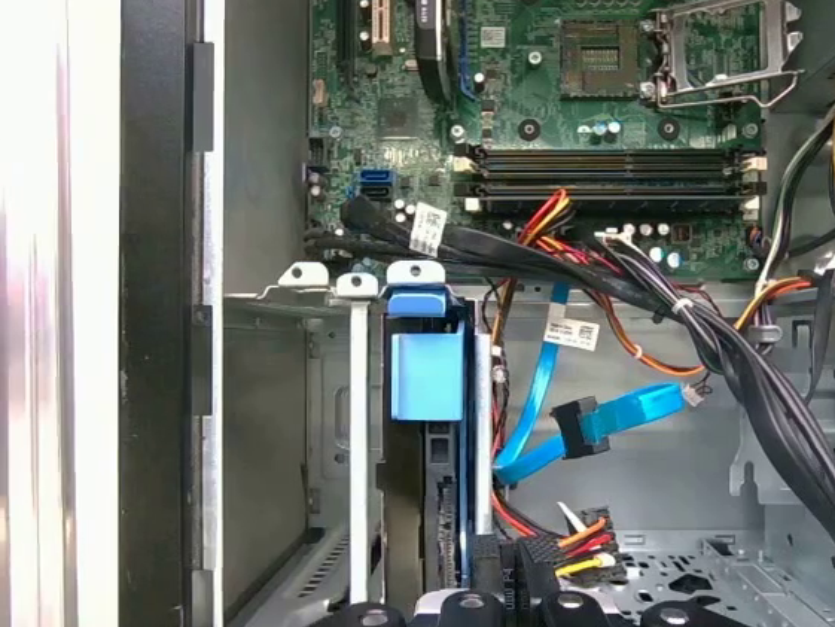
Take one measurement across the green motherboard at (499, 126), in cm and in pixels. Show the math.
Real size ~ 24.3 cm
Edges: (310, 126), (761, 126)
Size in the image = 761 - 310 = 451 px
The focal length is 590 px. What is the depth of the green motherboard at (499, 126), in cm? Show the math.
Depth = focal length * real size / size in the image = 590 * 24.3 / 451 = 31.8 cm
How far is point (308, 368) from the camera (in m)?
0.333
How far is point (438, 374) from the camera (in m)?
0.178
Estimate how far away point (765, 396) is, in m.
0.219
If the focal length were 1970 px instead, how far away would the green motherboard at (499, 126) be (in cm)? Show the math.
Depth = focal length * real size / size in the image = 1970 * 24.3 / 451 = 106.1 cm
